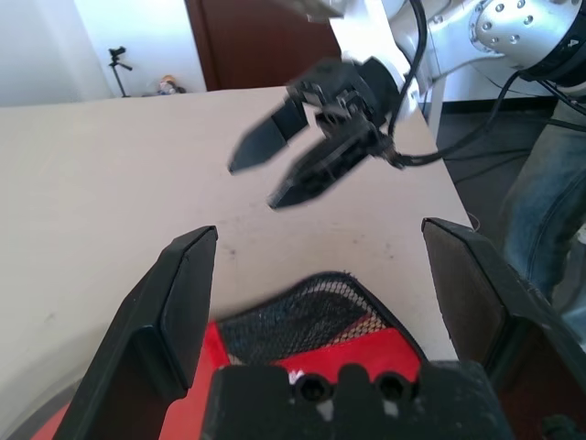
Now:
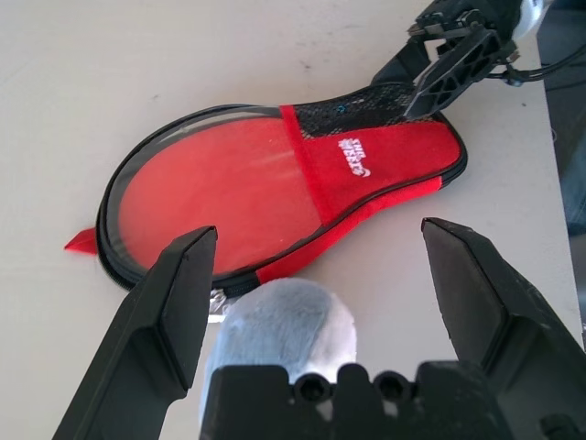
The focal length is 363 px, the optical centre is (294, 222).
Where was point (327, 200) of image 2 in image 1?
out of view
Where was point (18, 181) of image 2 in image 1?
out of view
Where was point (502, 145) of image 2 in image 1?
hidden
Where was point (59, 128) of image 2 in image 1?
out of view
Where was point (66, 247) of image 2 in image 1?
out of view
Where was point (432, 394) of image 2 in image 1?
on the gripper
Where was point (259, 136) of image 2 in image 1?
hidden
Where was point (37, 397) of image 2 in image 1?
out of view
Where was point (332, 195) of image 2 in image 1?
out of view
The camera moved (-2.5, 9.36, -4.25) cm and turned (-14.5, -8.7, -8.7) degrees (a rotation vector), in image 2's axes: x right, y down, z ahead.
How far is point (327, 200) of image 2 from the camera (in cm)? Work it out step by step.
In image 1: out of view, so can't triangulate
Depth by eye ≈ 26.7 cm
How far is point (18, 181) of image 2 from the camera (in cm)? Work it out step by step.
In image 1: out of view, so can't triangulate
Depth by eye ≈ 31.4 cm
